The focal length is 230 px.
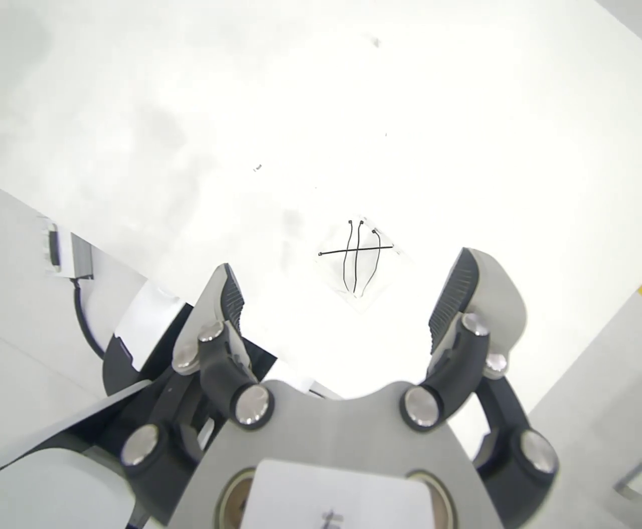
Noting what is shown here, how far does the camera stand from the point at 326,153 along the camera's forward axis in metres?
0.287

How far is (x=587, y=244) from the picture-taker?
297 millimetres

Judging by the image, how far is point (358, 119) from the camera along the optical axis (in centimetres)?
28.1

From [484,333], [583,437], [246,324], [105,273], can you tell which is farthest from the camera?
[583,437]

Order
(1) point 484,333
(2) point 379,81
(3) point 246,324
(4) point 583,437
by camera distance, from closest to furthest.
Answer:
1. (1) point 484,333
2. (2) point 379,81
3. (3) point 246,324
4. (4) point 583,437

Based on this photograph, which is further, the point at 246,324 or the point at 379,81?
the point at 246,324

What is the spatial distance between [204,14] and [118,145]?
0.192 meters

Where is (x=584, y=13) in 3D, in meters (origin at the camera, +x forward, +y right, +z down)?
(0.261, 0.292, -0.280)

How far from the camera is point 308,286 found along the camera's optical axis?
310 millimetres

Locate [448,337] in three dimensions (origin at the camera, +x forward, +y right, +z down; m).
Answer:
(0.077, 0.038, 0.031)

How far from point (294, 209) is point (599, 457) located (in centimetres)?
190.1

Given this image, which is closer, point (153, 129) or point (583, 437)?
point (153, 129)

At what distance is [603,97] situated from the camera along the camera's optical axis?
273mm

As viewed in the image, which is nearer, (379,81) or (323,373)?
(379,81)

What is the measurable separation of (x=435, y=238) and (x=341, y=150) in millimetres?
170

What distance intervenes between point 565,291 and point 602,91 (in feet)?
0.836

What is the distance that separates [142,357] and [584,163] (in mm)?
1053

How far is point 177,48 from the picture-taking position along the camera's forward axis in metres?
0.271

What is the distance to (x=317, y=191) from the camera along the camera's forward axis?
0.294 meters

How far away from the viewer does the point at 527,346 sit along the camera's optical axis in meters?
0.316

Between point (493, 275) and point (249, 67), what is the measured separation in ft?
1.127

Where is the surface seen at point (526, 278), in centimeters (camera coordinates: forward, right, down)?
(30.5, 25.4, 4.2)

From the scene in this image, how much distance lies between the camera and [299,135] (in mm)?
285
